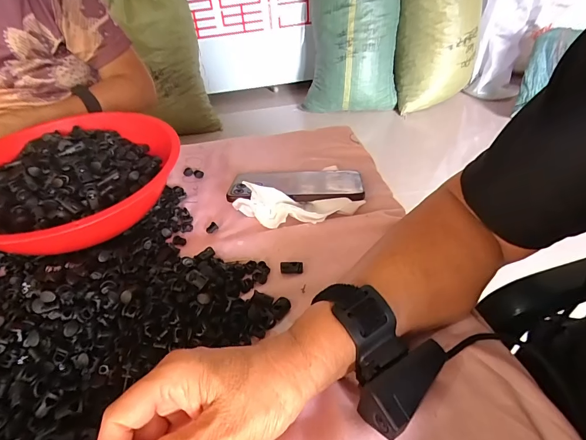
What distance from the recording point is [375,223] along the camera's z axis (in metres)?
0.380

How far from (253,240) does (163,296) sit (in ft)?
0.365

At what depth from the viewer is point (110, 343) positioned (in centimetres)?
27.3

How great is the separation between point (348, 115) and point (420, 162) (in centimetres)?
46.9

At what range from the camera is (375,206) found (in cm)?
41.6

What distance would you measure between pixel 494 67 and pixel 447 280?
1.738 metres

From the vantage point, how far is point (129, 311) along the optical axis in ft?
0.928

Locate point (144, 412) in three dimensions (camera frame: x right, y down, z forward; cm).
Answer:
(-8.4, 10.9, 19.4)

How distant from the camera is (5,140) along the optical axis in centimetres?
41.6

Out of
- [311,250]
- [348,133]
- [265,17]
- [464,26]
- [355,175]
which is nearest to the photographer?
[311,250]

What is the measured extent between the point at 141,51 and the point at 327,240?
4.652 feet

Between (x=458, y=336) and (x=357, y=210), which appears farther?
(x=357, y=210)

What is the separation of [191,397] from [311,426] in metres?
0.094

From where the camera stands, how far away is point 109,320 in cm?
28.3

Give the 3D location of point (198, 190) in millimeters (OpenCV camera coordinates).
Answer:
(-126, -39, 462)

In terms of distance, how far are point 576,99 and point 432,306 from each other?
172 millimetres

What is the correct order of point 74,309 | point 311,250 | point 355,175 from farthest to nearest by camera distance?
point 355,175, point 311,250, point 74,309

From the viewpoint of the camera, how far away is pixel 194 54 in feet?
4.815

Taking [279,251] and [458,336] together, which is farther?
[279,251]

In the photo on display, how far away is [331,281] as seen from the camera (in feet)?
1.120

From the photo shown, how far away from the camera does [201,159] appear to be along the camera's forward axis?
0.517 m

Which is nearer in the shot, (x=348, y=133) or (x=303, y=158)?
(x=303, y=158)

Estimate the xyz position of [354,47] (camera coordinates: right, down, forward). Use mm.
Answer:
(259, -738, 1517)
